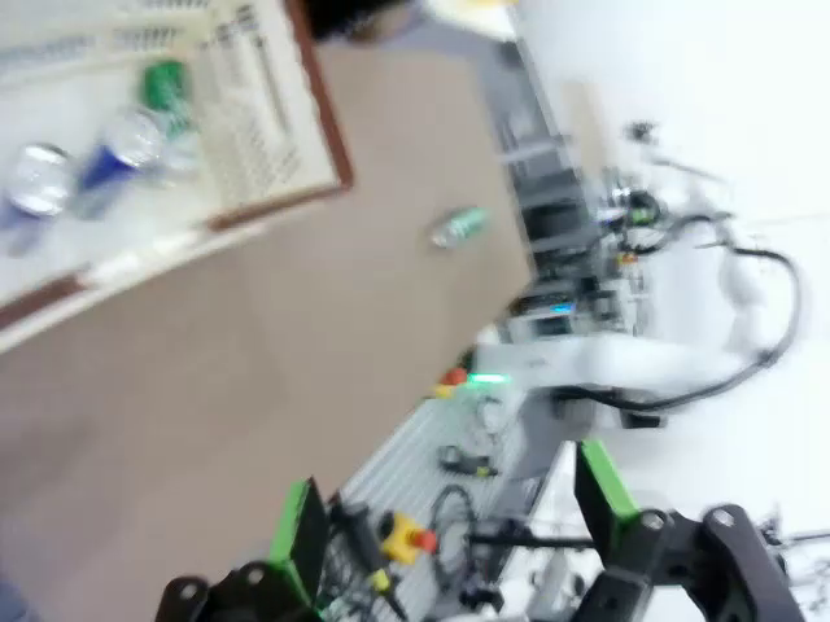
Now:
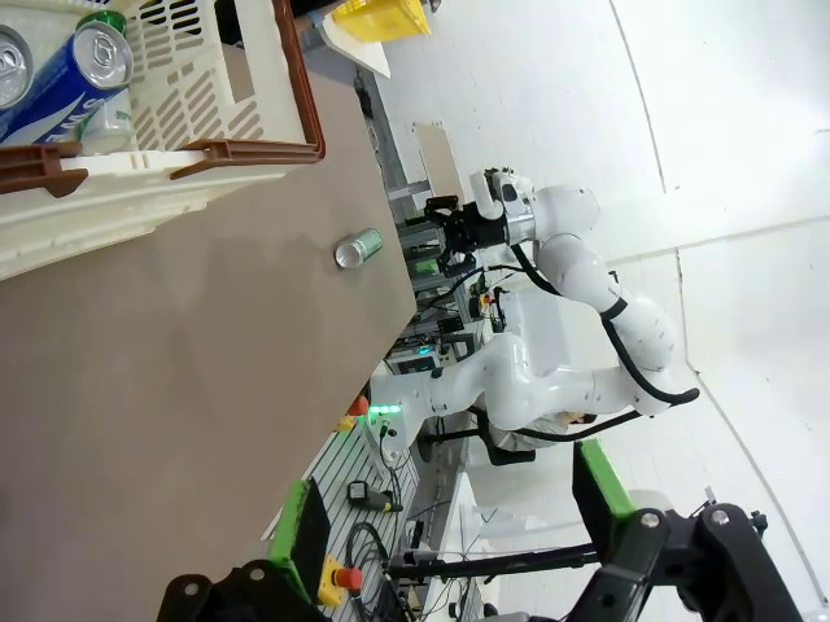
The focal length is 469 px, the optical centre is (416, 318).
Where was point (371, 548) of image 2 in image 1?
[460, 510]
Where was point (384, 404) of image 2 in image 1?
[488, 373]
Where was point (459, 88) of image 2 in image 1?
[599, 40]
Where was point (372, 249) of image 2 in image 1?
[470, 229]
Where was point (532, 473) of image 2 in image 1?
[664, 440]
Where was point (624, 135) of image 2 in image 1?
[768, 93]
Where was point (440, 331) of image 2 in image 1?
[576, 289]
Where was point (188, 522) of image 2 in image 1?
[256, 484]
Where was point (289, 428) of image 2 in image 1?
[367, 403]
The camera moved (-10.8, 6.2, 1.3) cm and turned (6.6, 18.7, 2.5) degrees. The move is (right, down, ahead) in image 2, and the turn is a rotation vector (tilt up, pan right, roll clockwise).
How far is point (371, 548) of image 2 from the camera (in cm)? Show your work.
In image 1: (460, 510)
Lens distortion: too large to triangulate
Depth by eye: about 97.6 cm
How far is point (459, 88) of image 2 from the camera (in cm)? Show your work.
In image 1: (599, 40)
Lens distortion: too large to triangulate
Depth by eye: about 422.9 cm
